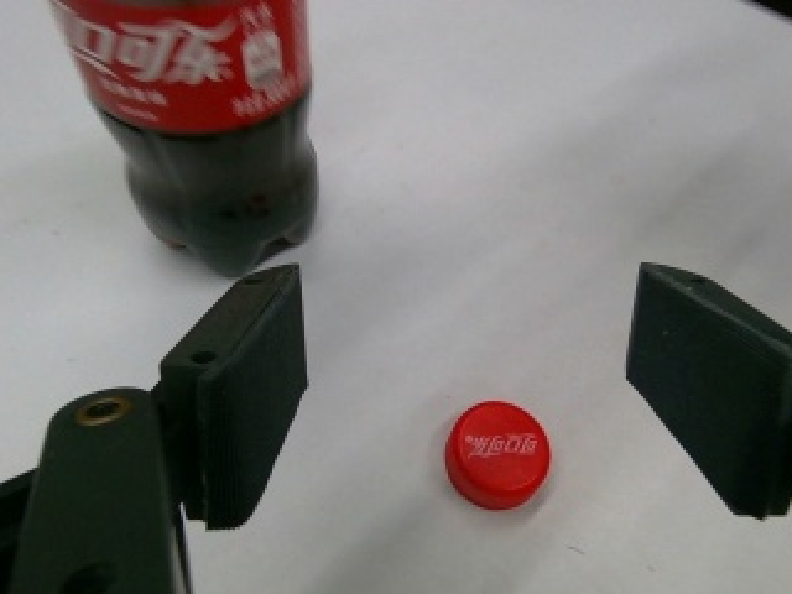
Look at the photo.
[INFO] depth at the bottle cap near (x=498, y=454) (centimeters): 15.9
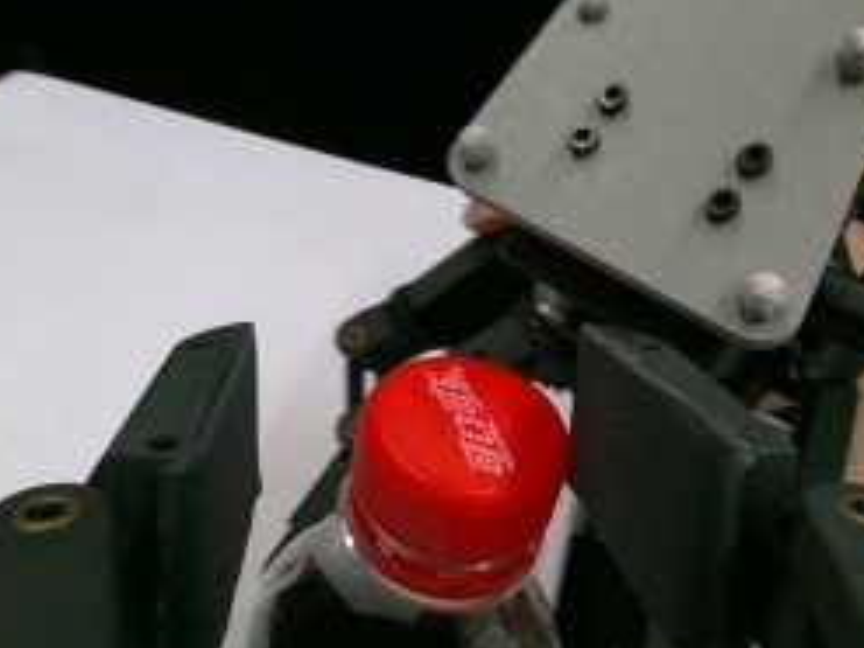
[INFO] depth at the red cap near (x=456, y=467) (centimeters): 10.3
